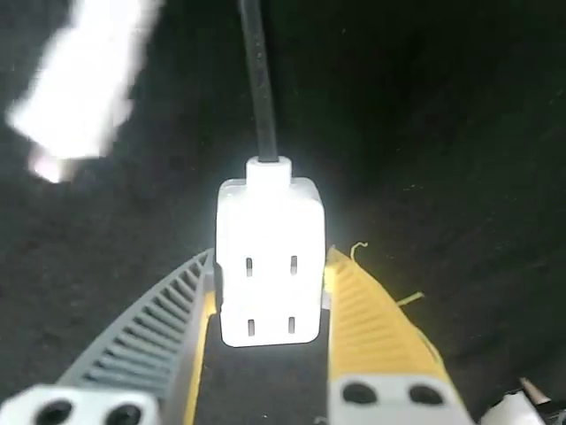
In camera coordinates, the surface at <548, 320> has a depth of 0.188m.
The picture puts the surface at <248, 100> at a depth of 0.111m.
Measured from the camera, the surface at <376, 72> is 0.112m away.
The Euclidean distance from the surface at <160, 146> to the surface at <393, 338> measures 0.077m.
